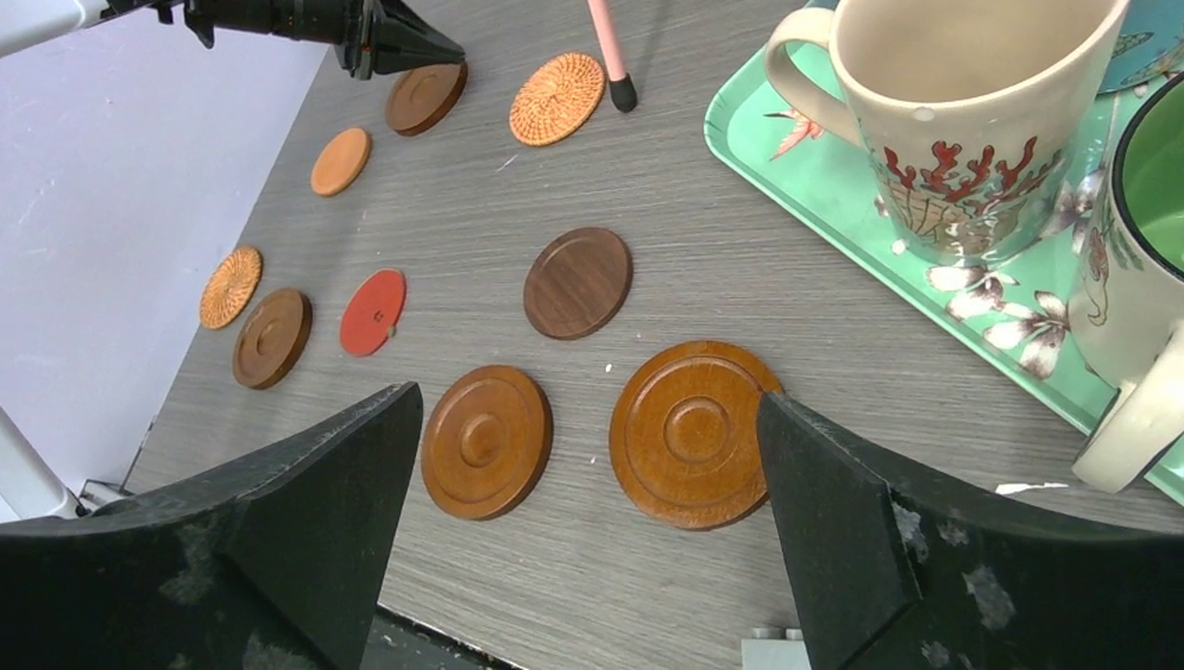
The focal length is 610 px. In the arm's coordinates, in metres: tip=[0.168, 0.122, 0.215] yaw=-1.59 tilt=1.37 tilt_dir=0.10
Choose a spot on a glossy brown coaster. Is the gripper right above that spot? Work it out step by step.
Glossy brown coaster: pixel (684, 452)
Going straight down, the gripper lands at: (794, 524)
Error right in the image ≈ -0.055 m
Error up in the image ≈ 0.043 m
Image right, in the arm's axes = (cos(yaw), sin(yaw)) = (cos(-1.59), sin(-1.59)) = (-0.019, -1.000)
Image up, in the arm's axes = (-sin(yaw), cos(yaw)) = (1.000, -0.019)
Move = error right × image right + error up × image up = -0.055 × (-0.019, -1.000) + 0.043 × (1.000, -0.019) = (0.044, 0.054) m
Target = tip + move = (0.168, 0.122) + (0.044, 0.054) = (0.212, 0.176) m
Length of the move = √(0.044² + 0.054²) = 0.070 m
Lined up (within 0.02 m)? 0.070 ≥ 0.02, so no
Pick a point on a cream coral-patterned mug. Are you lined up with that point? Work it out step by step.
Cream coral-patterned mug: pixel (968, 73)
Going straight down, the gripper lands at: (794, 524)
Error right in the image ≈ 0.125 m
Error up in the image ≈ 0.183 m
Image right, in the arm's axes = (cos(yaw), sin(yaw)) = (cos(-1.59), sin(-1.59)) = (-0.019, -1.000)
Image up, in the arm's axes = (-sin(yaw), cos(yaw)) = (1.000, -0.019)
Move = error right × image right + error up × image up = 0.125 × (-0.019, -1.000) + 0.183 × (1.000, -0.019) = (0.181, -0.128) m
Target = tip + move = (0.168, 0.122) + (0.181, -0.128) = (0.349, -0.006) m
Length of the move = √(0.181² + (-0.128)²) = 0.222 m
Lined up (within 0.02 m)? 0.222 ≥ 0.02, so no
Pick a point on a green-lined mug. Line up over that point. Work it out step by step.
Green-lined mug: pixel (1128, 293)
Going straight down, the gripper lands at: (794, 524)
Error right in the image ≈ 0.141 m
Error up in the image ≈ 0.053 m
Image right, in the arm's axes = (cos(yaw), sin(yaw)) = (cos(-1.59), sin(-1.59)) = (-0.019, -1.000)
Image up, in the arm's axes = (-sin(yaw), cos(yaw)) = (1.000, -0.019)
Move = error right × image right + error up × image up = 0.141 × (-0.019, -1.000) + 0.053 × (1.000, -0.019) = (0.050, -0.142) m
Target = tip + move = (0.168, 0.122) + (0.050, -0.142) = (0.218, -0.020) m
Length of the move = √(0.050² + (-0.142)²) = 0.151 m
Lined up to begin with (within 0.02 m)? 0.151 ≥ 0.02, so no
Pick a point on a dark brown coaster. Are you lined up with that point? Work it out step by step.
Dark brown coaster: pixel (581, 272)
Going straight down, the gripper lands at: (794, 524)
Error right in the image ≈ -0.125 m
Error up in the image ≈ 0.186 m
Image right, in the arm's axes = (cos(yaw), sin(yaw)) = (cos(-1.59), sin(-1.59)) = (-0.019, -1.000)
Image up, in the arm's axes = (-sin(yaw), cos(yaw)) = (1.000, -0.019)
Move = error right × image right + error up × image up = -0.125 × (-0.019, -1.000) + 0.186 × (1.000, -0.019) = (0.188, 0.121) m
Target = tip + move = (0.168, 0.122) + (0.188, 0.121) = (0.356, 0.243) m
Length of the move = √(0.188² + 0.121²) = 0.224 m
Lined up (within 0.02 m)? 0.224 ≥ 0.02, so no
